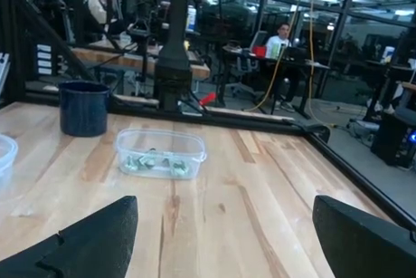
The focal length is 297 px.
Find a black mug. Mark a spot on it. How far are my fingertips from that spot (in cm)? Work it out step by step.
Where the fingertips would meet: pixel (232, 212), depth ~ 10.9 cm
Black mug: pixel (85, 108), depth ~ 54.3 cm
Forward = object depth - fingertip depth = 54.3 - 10.9 = 43.4 cm
Right of the fingertips ~ -22.8 cm
Down from the fingertips ~ -11.7 cm
Distance = sqrt(forward**2 + right**2 + down**2) = sqrt(43.4**2 + (-22.8)**2 + (-11.7)**2) = 50.4 cm
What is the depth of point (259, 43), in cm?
348.8
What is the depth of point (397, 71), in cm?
327.9
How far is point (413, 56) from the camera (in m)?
3.33
